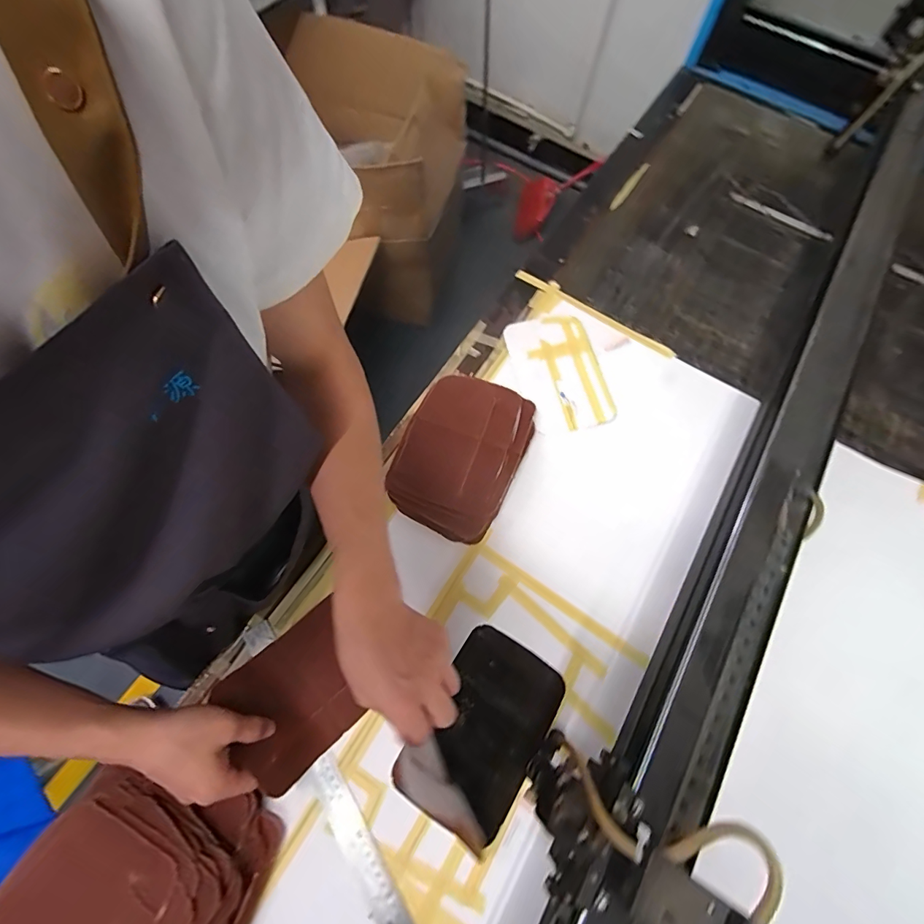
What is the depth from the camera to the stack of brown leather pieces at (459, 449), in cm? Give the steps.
Edge pixels: (495, 383), (428, 529)
True size across the line of sight ≈ 22.6 cm
Apparent size = √((495 - 428)² + (529 - 383)²) = 161 px
Focal length ≈ 450 px
Distance from the camera = focal length × true size / apparent size = 450 × 22.6 / 161 = 63.2 cm
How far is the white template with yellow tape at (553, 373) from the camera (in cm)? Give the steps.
Edge pixels: (538, 317), (581, 430)
True size across the line of sight ≈ 18.9 cm
Apparent size = √((581 - 538)² + (430 - 317)²) = 121 px
Distance from the camera = focal length × true size / apparent size = 450 × 18.9 / 121 = 70.3 cm
